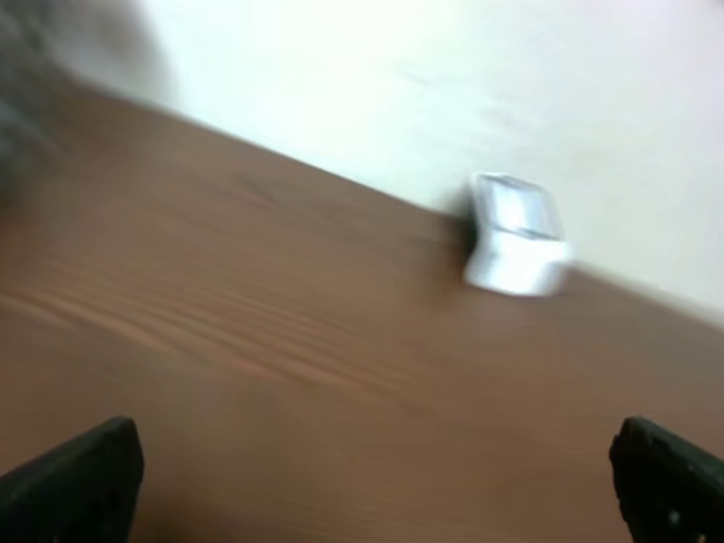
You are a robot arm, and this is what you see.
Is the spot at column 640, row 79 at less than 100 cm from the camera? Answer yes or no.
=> yes
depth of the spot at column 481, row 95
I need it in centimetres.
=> 56.7 cm
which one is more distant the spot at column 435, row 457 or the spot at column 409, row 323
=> the spot at column 409, row 323
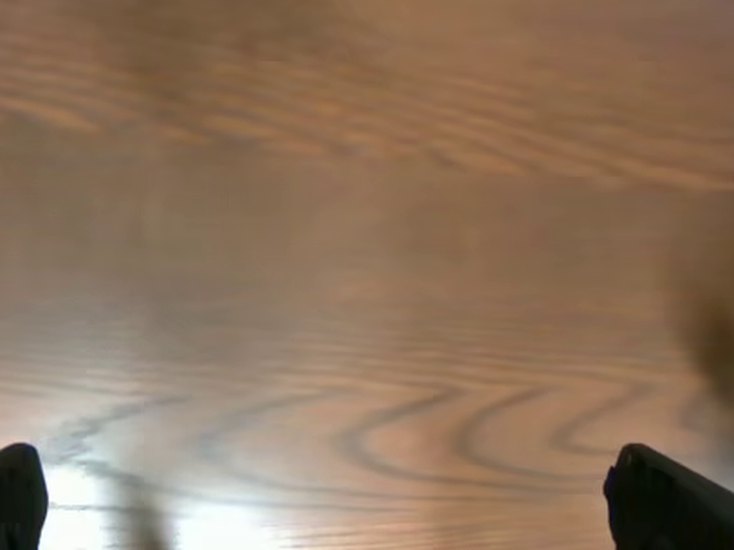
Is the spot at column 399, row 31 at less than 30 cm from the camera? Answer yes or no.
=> no
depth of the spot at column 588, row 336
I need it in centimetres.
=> 53.0 cm
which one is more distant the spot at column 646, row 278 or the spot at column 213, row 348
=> the spot at column 646, row 278
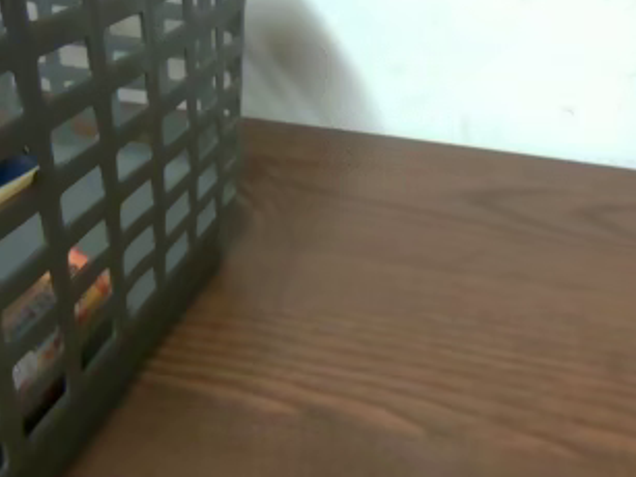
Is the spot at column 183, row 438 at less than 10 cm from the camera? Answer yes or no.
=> no
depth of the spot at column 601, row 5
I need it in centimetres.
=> 51.7 cm
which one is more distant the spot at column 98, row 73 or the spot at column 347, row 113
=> the spot at column 347, row 113
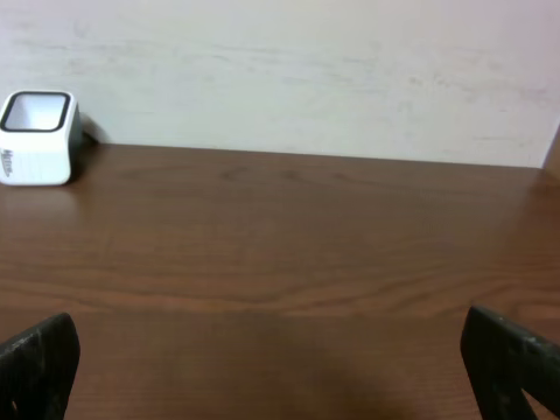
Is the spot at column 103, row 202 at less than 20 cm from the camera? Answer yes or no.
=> no
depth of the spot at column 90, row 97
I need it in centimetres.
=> 54.9 cm
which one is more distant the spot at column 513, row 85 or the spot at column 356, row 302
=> the spot at column 513, row 85
